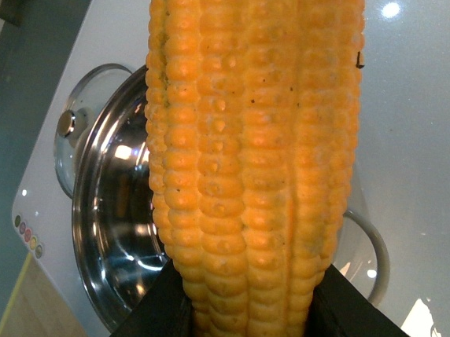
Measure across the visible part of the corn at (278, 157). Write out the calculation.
Physical span ≈ 4.6 cm
Edge pixels: (150, 156), (353, 159)
Span in the image = √((353 − 150)² + (159 − 156)²) = 203 px
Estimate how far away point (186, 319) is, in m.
0.061
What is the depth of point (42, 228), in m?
0.601
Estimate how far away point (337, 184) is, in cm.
6.7
